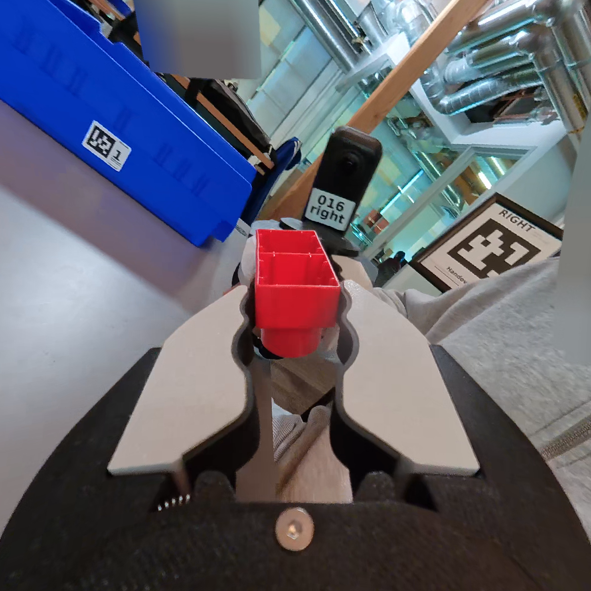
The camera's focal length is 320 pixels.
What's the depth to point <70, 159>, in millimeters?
About 338 mm from the camera.

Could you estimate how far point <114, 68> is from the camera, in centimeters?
The depth is 31.2 cm.

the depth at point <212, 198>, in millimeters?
Roughly 372 mm.

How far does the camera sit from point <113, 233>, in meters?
It's 0.293 m away.

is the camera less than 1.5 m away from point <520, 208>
yep

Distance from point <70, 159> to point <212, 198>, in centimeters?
Around 14.2 cm.

